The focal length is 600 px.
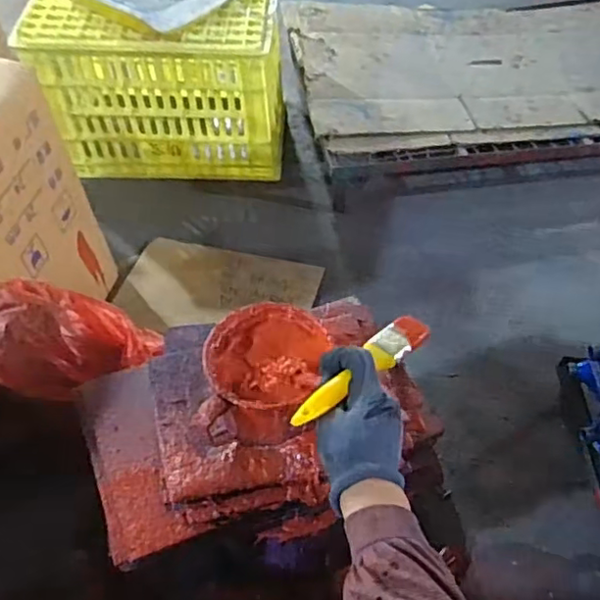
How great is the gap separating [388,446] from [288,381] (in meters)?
0.194

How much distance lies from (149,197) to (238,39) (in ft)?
1.373

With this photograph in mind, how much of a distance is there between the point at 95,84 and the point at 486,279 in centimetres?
93.8

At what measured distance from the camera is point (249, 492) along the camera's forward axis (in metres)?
0.661

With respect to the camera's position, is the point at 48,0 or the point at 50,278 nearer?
the point at 50,278

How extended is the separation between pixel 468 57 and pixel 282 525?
4.359 feet

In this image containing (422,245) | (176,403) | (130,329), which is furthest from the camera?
(422,245)

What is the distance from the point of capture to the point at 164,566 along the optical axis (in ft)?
2.868

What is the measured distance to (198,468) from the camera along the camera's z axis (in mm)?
663

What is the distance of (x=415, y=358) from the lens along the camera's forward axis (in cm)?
121.0

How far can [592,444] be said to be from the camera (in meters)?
0.867

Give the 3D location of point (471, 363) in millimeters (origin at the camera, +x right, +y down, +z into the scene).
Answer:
(337, 127, 1145)

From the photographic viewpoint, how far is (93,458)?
72.9 cm

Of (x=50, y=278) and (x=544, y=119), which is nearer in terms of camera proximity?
(x=50, y=278)

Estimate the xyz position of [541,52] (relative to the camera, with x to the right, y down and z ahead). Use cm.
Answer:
(63.3, -63.1, 159.6)

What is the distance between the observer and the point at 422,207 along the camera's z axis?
4.846ft

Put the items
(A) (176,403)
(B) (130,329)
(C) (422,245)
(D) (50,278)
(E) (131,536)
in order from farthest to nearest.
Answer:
(C) (422,245), (D) (50,278), (B) (130,329), (A) (176,403), (E) (131,536)

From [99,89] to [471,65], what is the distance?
88.1 centimetres

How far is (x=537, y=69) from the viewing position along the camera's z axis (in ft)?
5.058

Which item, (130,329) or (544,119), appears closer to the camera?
(130,329)

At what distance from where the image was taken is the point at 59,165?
1103 mm

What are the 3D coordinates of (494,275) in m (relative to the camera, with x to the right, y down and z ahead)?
(0.390, -0.045, 1.179)

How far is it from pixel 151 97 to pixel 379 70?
542 mm
